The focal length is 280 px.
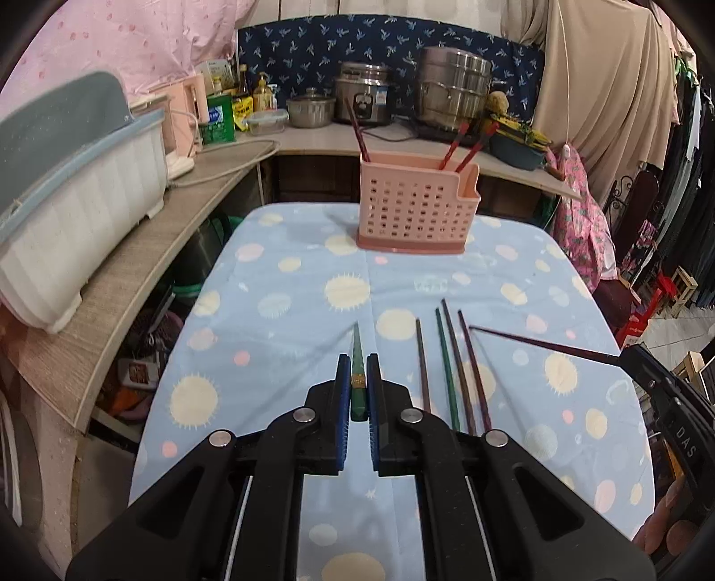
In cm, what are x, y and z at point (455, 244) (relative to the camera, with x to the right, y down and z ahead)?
(16.3, -7.7, 43.8)

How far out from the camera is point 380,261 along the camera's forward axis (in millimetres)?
421

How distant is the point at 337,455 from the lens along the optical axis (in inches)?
2.44

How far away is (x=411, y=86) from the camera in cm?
101.1

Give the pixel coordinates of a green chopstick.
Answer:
(357,342)

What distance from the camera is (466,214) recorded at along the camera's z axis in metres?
0.40

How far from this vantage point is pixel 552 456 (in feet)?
0.69

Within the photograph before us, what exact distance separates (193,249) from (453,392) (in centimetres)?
63.9

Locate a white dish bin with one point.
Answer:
[80, 215]

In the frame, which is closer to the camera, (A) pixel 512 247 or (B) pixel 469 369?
(B) pixel 469 369

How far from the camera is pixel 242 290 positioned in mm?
364

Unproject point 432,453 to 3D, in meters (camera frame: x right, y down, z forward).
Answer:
(0.018, 0.040, 0.057)

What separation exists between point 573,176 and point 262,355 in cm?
127.7

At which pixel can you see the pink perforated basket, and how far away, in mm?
(418, 210), 387 mm

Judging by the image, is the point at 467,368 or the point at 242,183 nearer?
the point at 467,368

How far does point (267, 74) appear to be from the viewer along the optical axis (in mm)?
977

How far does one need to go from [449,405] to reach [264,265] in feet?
1.05

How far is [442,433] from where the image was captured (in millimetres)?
65

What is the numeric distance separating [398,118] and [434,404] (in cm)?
126.6
